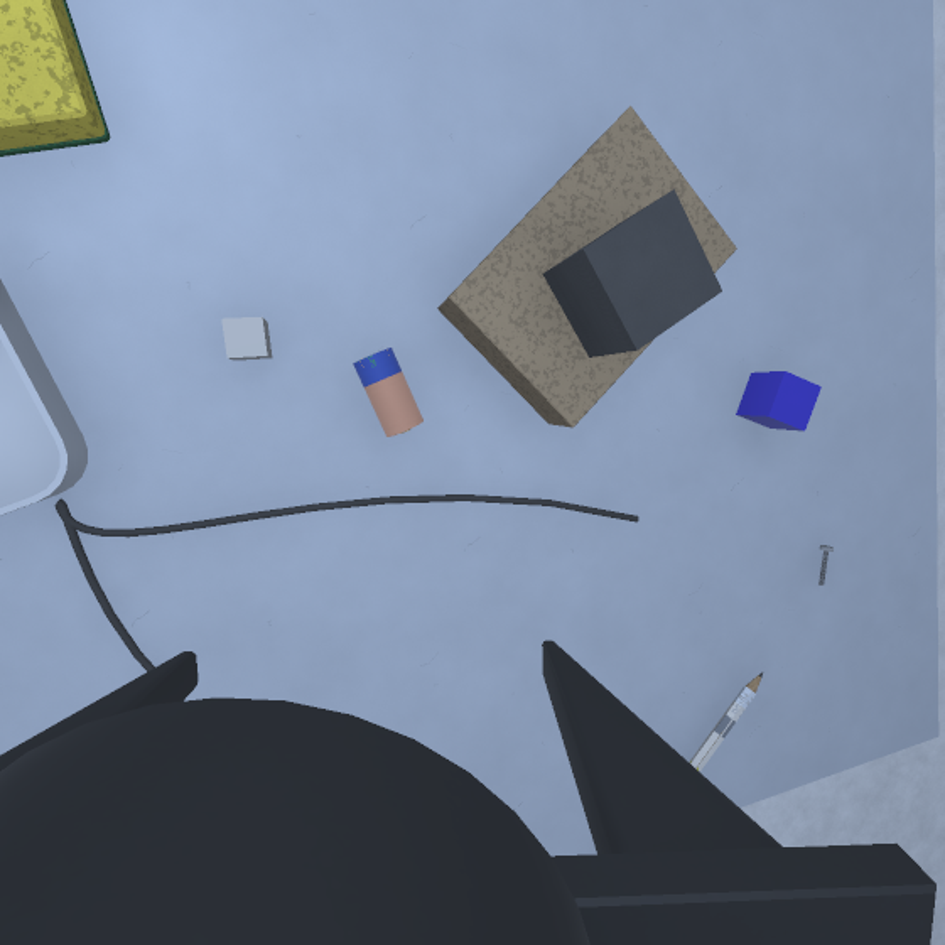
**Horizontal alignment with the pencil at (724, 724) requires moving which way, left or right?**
Right

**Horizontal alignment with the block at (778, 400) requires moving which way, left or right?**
Right

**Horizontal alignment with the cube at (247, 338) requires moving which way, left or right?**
Left

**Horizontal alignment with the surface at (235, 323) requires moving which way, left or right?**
Left

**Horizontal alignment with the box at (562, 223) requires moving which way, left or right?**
Right

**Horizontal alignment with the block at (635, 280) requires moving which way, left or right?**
Right

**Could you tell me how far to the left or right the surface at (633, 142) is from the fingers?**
12.3 centimeters right

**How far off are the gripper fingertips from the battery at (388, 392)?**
22.9 centimeters

